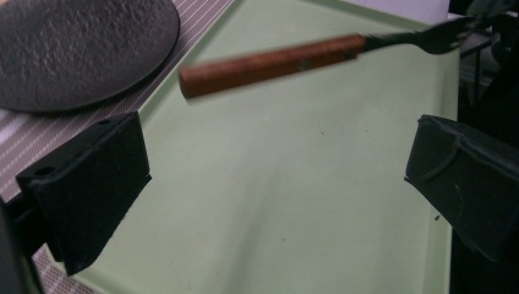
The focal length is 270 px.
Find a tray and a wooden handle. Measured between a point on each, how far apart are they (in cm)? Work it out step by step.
Tray: pixel (278, 210), depth ≈ 20.3 cm
Wooden handle: pixel (209, 77), depth ≈ 12.0 cm
Offset in the image plane ≈ 8.8 cm
Depth offset = 20.3 - 12.0 = 8.3 cm
Straight-line distance = sqrt(offset in the image plane^2 + depth offset^2) = sqrt(8.8^2 + 8.3^2) = 12.1 cm
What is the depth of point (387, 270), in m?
0.18
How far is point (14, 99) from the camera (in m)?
0.23
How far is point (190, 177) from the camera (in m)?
0.21
